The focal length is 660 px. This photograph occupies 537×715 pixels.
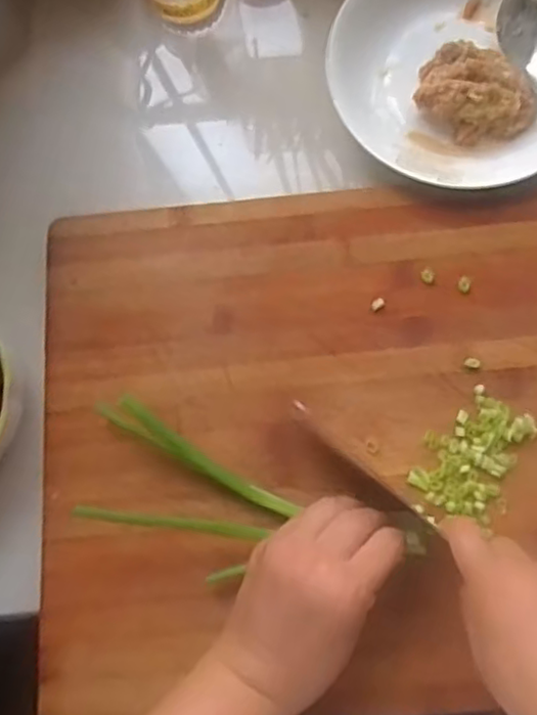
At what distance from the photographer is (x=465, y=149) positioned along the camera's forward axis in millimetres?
482

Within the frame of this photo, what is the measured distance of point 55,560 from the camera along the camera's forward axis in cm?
46.5

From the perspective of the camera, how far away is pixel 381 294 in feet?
1.500

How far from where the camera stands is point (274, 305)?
18.43 inches

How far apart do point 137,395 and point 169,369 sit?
27 millimetres

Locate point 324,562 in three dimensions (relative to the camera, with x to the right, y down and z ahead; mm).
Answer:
(32, 107, 364)

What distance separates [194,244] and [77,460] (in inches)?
6.51

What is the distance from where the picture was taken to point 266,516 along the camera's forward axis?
44.8cm

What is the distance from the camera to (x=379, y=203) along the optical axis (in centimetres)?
46.4

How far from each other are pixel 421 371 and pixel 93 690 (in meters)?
0.285

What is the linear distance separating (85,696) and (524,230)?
415mm

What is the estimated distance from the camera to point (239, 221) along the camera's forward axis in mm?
478

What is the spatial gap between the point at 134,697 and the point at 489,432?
27.4 cm

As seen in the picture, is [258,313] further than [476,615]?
Yes

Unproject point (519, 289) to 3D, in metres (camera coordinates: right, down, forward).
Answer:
(0.176, -0.048, 0.443)

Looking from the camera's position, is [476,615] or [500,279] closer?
[476,615]

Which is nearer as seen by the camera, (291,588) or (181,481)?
(291,588)

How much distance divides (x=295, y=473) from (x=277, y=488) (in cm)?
1.5

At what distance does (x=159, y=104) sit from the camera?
1.096 metres

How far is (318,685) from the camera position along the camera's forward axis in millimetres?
370

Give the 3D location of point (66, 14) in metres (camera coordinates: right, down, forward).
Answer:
(-0.179, -0.311, 0.597)
